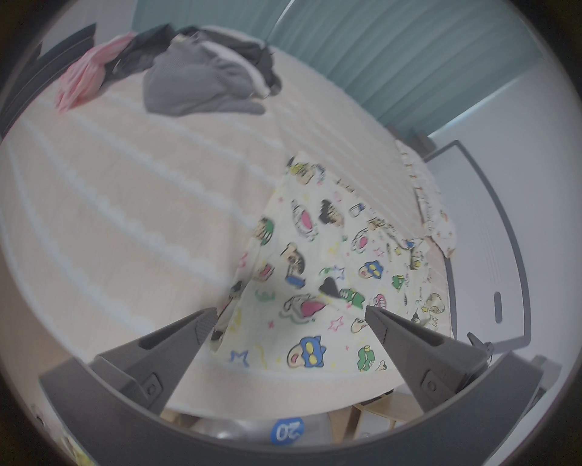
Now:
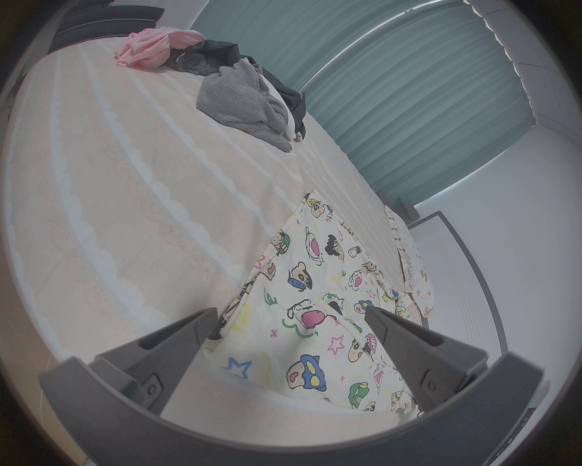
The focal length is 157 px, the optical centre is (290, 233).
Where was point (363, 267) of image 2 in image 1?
[370, 223]
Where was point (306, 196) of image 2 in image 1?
[290, 162]
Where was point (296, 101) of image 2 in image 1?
[258, 52]
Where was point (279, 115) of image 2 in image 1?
[238, 77]
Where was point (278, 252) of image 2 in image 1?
[261, 243]
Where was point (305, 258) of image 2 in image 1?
[294, 238]
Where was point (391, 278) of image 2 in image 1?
[407, 225]
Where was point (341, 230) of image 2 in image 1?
[338, 189]
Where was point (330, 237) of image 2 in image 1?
[324, 202]
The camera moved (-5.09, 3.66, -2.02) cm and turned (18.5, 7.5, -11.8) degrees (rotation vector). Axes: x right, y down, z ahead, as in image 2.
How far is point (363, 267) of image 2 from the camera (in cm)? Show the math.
Same point in image 1: (370, 223)
Lens distortion: too large to triangulate
Estimated depth ≈ 34.4 cm
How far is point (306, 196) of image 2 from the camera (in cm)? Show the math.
Same point in image 1: (290, 162)
Lens distortion: small
Corrected for the turn = (290, 162) rotated by (-18.5, -7.5, 11.8) degrees = (279, 216)
Parallax in x = 279 − 306 = -27 px
Pixels from centre = 279 − 290 = -11 px
Depth = (focal length × move right − pixels from centre × move ahead) / parallax = (157 × (-5.09) − (-11) × (-2.02)) / (-27) = (-799.13 − 22.22) / (-27) = -821.35 / (-27) = 30.4 cm
